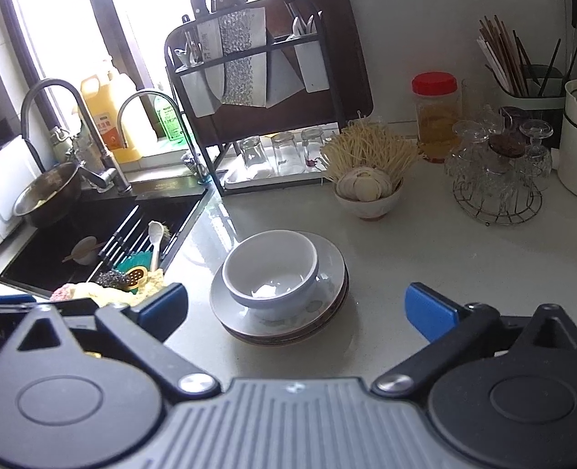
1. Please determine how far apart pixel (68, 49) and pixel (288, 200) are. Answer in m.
1.038 m
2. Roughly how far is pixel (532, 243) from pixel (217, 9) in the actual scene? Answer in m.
0.642 m
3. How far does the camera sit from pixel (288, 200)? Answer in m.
0.665 m
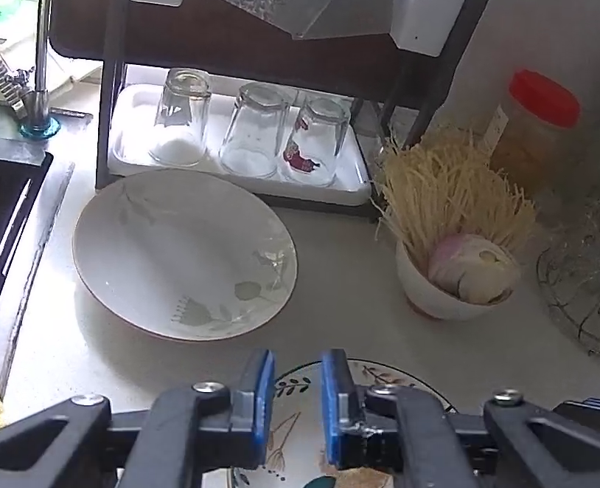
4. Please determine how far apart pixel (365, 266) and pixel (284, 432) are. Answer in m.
0.210 m
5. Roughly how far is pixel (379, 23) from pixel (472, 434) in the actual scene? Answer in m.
0.431 m
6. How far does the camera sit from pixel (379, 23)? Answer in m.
0.457 m
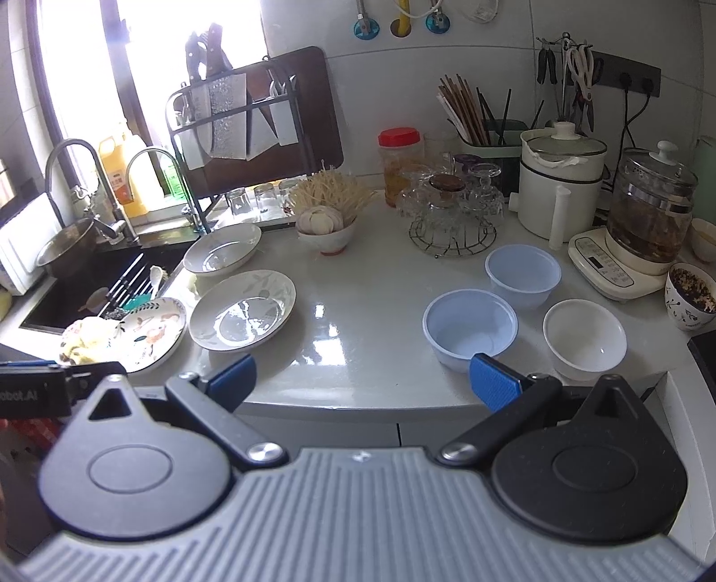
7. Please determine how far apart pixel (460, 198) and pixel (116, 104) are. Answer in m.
1.183 m
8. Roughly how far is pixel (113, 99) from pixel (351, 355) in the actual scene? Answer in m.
1.201 m
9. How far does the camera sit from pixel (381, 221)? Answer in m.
0.701 m
